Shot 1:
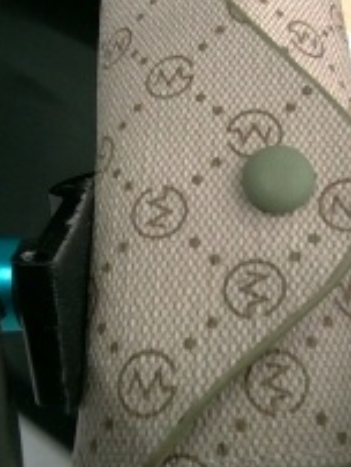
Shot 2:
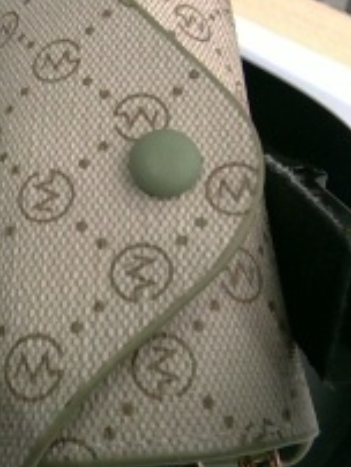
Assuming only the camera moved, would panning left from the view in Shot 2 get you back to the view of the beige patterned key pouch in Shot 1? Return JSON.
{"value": "yes"}
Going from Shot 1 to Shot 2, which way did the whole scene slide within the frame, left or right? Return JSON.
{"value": "left"}
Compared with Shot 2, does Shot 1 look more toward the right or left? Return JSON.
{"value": "left"}
